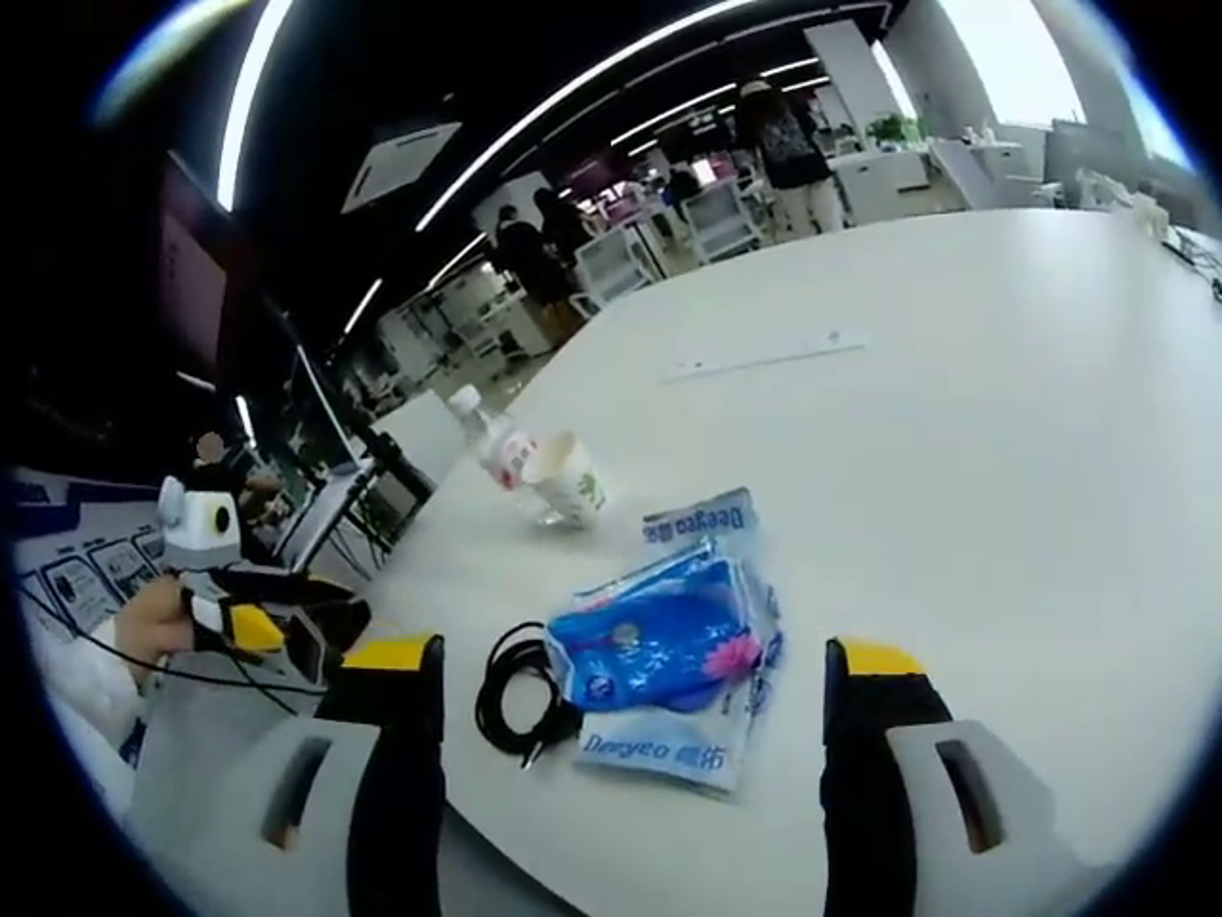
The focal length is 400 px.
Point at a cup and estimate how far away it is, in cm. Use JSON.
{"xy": [558, 469], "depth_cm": 37.6}
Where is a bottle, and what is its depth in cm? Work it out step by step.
Pixel: (503, 447)
Endpoints: (489, 473), (529, 437)
Apparent span = sqrt((529 - 489)^2 + (473 - 437)^2) = 54 px
Real span ≈ 5.6 cm
Depth = focal length * real span / apparent span = 400 * 5.6 / 54 = 41.5 cm
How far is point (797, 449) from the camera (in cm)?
34.4
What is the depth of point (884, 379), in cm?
34.5
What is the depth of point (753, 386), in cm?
45.4
